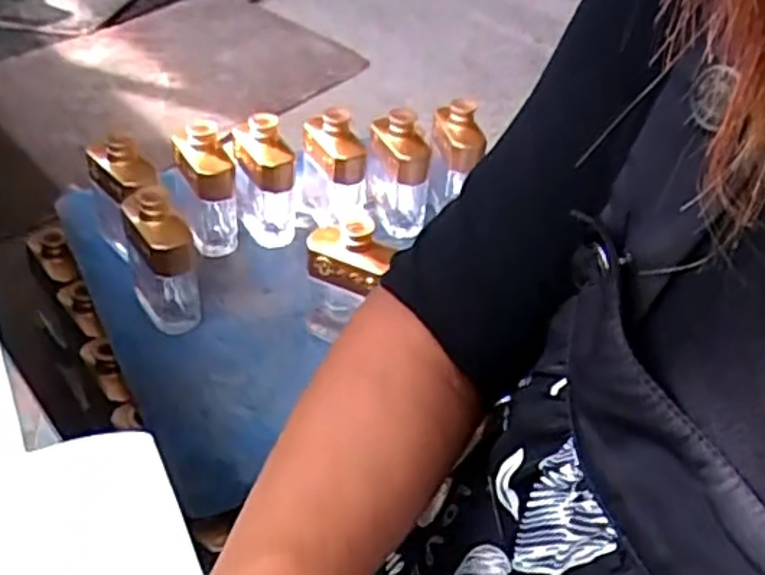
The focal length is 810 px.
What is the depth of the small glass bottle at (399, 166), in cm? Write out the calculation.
Opposite edges: (402, 108), (395, 239)
Actual size ≈ 18.5 cm
Apparent size = √((402 - 395)² + (239 - 108)²) = 131 px
Depth = focal length × actual size / apparent size = 810 × 18.5 / 131 = 114.4 cm
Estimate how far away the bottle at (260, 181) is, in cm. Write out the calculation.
Opposite edges: (260, 113), (273, 248)
Actual size ≈ 18.5 cm
Apparent size = √((273 - 260)² + (248 - 113)²) = 136 px
Depth = focal length × actual size / apparent size = 810 × 18.5 / 136 = 110.2 cm
